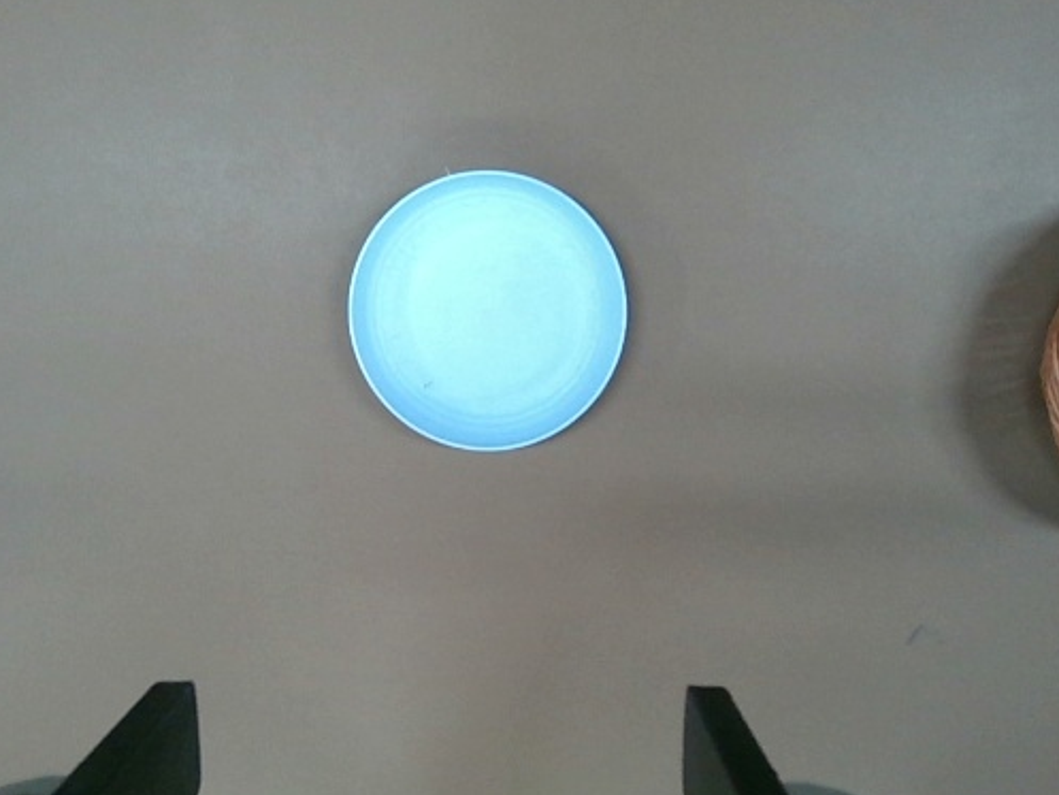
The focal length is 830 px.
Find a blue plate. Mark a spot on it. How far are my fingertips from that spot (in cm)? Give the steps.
Where the fingertips would meet: pixel (440, 735), depth ≈ 16.4 cm
Blue plate: pixel (489, 301), depth ≈ 60.6 cm
Forward = object depth − fingertip depth = 60.6 − 16.4 = 44.2 cm
Right of the fingertips ≈ 0.8 cm
Down from the fingertips ≈ -15.1 cm
Straight-line distance = √(forward² + right² + down²) = √(44.2² + 0.8² + (-15.1)²) = 46.7 cm
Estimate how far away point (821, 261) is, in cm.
59.8
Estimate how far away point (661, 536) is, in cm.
64.1
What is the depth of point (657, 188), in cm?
59.3
